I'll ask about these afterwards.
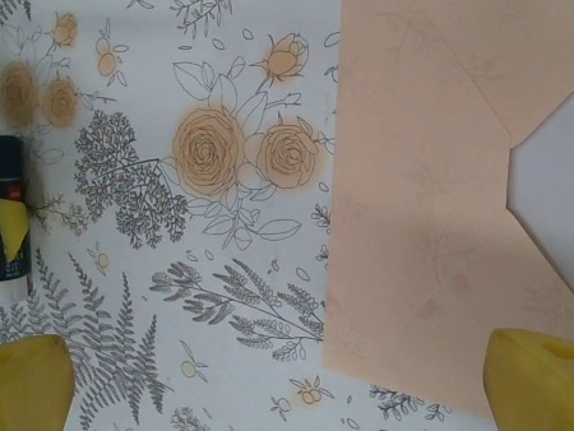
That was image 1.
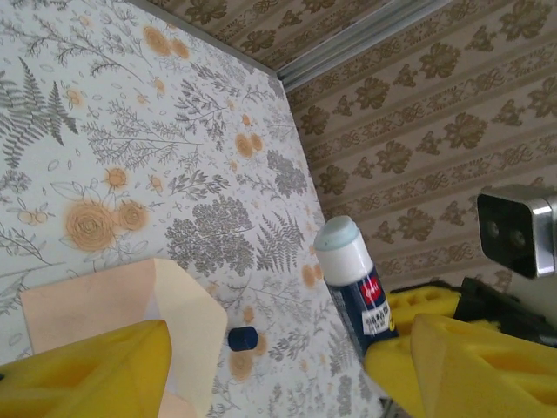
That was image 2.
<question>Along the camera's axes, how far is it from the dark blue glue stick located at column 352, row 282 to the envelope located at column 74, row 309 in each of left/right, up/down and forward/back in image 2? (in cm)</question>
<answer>left 18.9, down 4.3, forward 10.2</answer>
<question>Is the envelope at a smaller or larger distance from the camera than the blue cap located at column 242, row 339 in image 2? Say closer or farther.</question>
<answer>closer</answer>
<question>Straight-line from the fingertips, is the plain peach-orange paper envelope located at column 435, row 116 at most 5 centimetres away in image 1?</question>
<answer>No</answer>
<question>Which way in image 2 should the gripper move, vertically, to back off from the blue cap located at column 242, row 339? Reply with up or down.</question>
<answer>up</answer>
